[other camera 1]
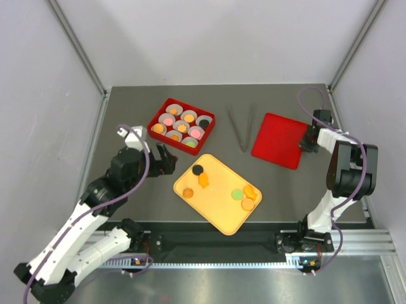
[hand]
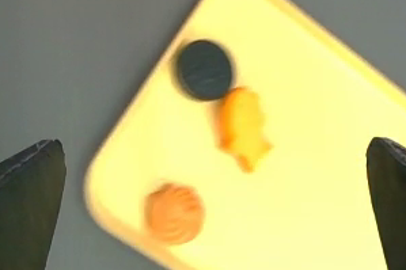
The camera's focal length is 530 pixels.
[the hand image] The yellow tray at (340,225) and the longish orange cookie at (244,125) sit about 12 centimeters from each other.
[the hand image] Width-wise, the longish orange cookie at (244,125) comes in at 4 centimeters.
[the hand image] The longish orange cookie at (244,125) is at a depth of 39 centimeters.
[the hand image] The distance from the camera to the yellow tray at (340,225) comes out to 42 centimeters.
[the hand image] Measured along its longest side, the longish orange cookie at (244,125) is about 6 centimeters.
